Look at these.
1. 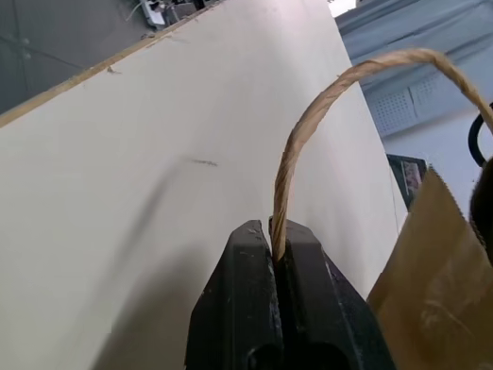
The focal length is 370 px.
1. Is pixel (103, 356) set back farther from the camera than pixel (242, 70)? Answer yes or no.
No
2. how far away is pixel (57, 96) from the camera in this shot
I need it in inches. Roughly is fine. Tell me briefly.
Roughly 3 inches from the viewpoint.
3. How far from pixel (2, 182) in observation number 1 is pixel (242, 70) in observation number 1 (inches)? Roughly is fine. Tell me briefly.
6 inches or so.
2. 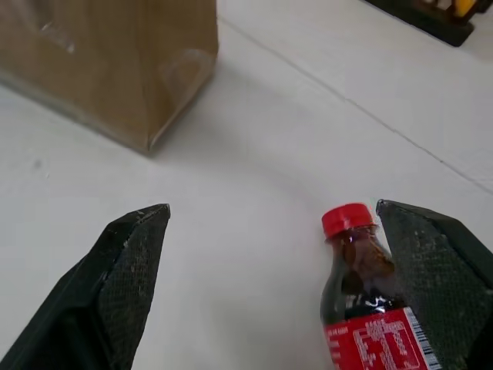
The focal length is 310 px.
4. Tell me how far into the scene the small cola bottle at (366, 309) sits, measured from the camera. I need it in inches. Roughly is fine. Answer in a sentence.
It's roughly 6 inches from the lens.
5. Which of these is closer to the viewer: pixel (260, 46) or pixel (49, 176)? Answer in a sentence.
Pixel (49, 176) sits closer.
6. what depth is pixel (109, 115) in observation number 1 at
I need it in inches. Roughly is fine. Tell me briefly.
4 inches, roughly.
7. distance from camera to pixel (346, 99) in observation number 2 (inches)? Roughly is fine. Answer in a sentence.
Its depth is about 12 inches.
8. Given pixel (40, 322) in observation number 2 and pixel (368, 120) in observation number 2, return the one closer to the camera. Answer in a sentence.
Pixel (40, 322) in observation number 2 is closer.
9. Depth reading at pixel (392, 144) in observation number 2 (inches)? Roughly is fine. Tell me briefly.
Maybe 11 inches.
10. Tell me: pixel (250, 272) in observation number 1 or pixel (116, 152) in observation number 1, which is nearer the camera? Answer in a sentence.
Pixel (250, 272) in observation number 1 is in front.
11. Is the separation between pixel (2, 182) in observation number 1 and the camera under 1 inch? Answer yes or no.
No
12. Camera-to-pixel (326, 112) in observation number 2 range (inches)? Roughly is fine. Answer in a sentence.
It's roughly 11 inches from the lens.
